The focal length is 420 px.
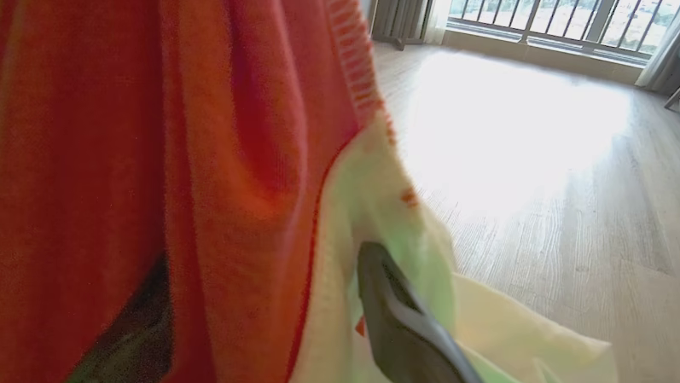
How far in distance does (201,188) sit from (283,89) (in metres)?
0.025

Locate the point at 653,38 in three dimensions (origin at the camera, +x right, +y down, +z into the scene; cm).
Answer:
(216.0, -106.4, 323.7)

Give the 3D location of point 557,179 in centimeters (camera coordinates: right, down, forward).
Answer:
(72.3, -4.1, 155.1)

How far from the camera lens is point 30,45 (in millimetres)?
75

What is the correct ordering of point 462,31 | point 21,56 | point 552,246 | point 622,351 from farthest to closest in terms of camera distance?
point 462,31
point 552,246
point 622,351
point 21,56

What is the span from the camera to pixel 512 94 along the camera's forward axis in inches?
97.91

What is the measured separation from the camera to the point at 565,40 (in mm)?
3384

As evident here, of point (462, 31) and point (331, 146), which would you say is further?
point (462, 31)

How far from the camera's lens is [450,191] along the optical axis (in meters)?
1.348

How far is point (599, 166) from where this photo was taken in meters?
1.710

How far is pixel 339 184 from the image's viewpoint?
0.327 feet

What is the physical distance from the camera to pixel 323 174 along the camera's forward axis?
0.318 feet

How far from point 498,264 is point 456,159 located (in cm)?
57.9

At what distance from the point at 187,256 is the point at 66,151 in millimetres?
36

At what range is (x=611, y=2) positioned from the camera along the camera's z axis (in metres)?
3.240

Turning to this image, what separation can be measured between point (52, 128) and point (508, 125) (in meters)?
2.080

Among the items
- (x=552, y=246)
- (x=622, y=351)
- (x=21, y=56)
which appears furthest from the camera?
(x=552, y=246)

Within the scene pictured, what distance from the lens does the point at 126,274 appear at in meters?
0.092

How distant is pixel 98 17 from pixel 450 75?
2770 mm

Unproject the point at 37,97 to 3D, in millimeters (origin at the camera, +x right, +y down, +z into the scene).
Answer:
(-62, -20, 78)

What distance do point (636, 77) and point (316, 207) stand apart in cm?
372.3
